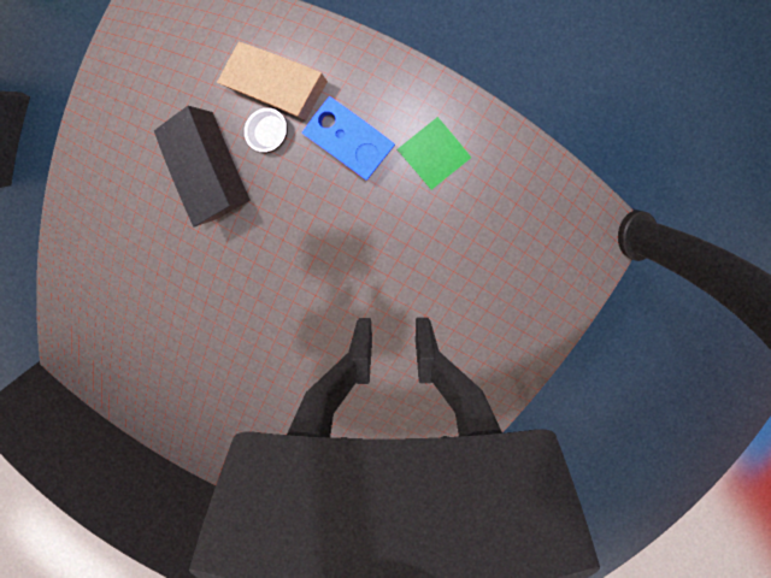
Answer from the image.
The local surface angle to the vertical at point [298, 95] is 89°.
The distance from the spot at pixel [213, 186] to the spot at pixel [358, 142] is 20.5 cm.
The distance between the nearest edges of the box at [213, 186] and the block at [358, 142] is 12.1 cm.
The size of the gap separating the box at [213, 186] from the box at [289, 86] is 4.6 cm.
